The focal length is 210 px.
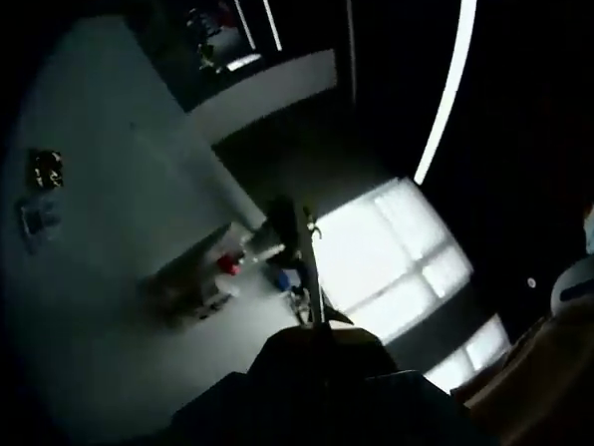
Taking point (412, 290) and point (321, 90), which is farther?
point (321, 90)

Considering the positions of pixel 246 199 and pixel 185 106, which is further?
pixel 246 199

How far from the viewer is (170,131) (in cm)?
61.8

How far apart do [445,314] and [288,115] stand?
376.6cm

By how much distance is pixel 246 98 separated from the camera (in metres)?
2.362

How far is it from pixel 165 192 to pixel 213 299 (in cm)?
33.6

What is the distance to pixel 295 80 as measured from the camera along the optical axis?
2.392m

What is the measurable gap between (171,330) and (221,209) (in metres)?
0.630

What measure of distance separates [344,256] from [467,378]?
2419mm

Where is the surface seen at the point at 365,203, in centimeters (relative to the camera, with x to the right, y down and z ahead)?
(87.0, -26.0, 260.3)

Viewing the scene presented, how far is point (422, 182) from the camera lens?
7.800 feet

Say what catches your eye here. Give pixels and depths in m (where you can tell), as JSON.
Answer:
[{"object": "bright window", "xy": [395, 256]}, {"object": "thin dark packet", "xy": [310, 256]}, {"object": "red cap", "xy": [227, 268], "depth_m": 0.302}]

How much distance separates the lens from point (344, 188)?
270.4cm

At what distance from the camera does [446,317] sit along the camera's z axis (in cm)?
185.5

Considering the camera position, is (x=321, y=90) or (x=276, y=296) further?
(x=321, y=90)

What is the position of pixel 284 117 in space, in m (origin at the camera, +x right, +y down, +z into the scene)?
(-0.238, -1.788, 3.270)

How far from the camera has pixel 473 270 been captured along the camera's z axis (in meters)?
1.981

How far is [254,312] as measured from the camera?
0.587 metres
